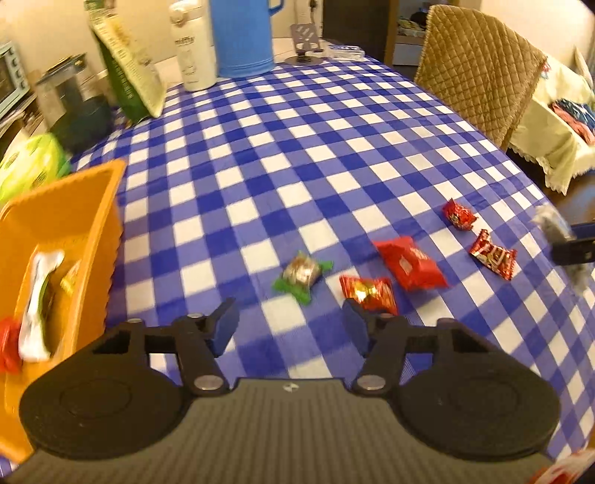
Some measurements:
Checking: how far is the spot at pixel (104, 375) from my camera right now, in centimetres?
The distance from the camera to the spot at pixel (104, 375) is 5.4 cm.
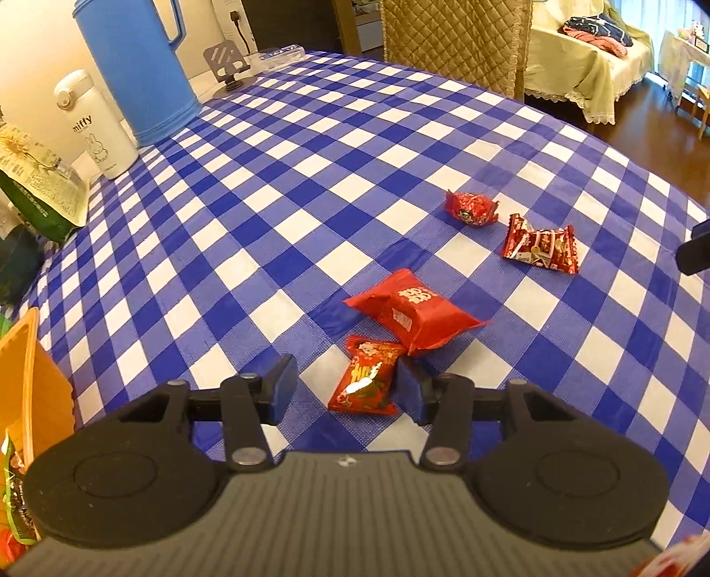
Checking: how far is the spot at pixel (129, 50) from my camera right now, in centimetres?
The distance from the camera to the spot at pixel (129, 50) is 31.8 cm.
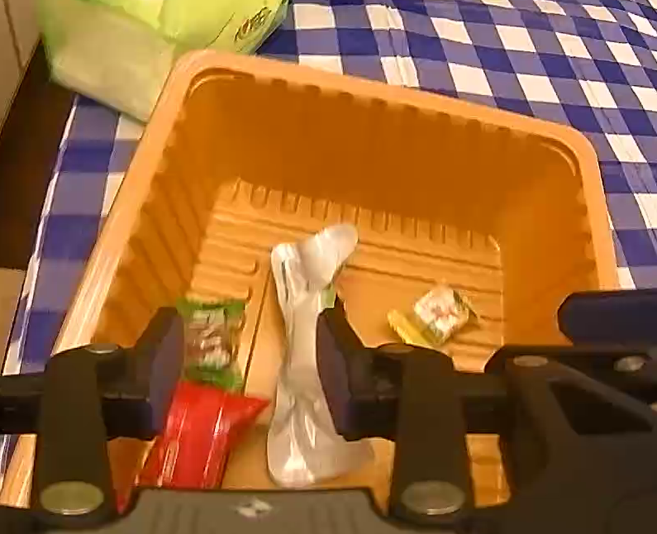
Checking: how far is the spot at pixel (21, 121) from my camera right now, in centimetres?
The distance from the camera to the spot at pixel (21, 121) is 115.8 cm.
